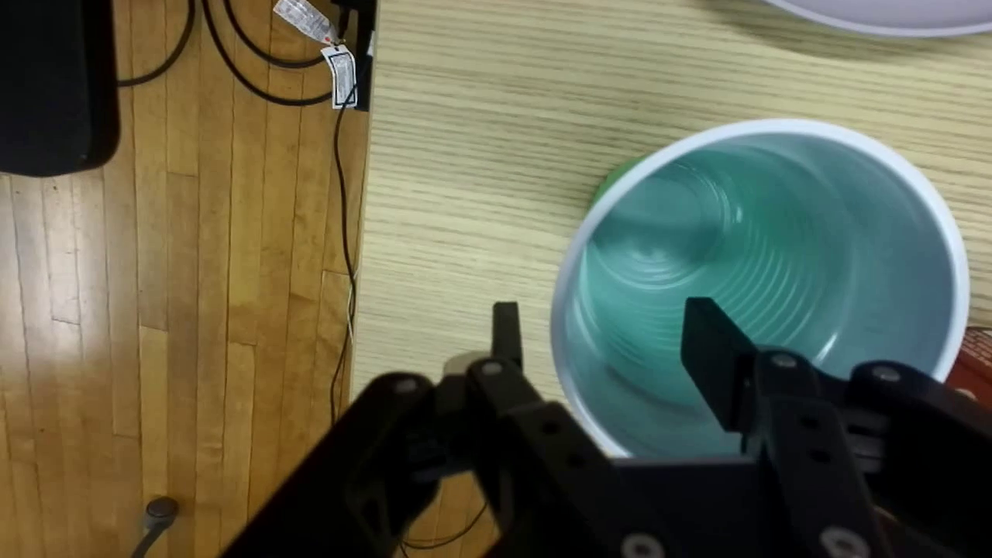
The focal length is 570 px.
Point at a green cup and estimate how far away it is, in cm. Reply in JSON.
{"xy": [790, 255], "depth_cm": 18.7}
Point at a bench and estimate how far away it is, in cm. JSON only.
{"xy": [465, 139], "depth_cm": 23.8}
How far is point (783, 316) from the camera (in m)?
0.18
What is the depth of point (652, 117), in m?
0.23
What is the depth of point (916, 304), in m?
0.14
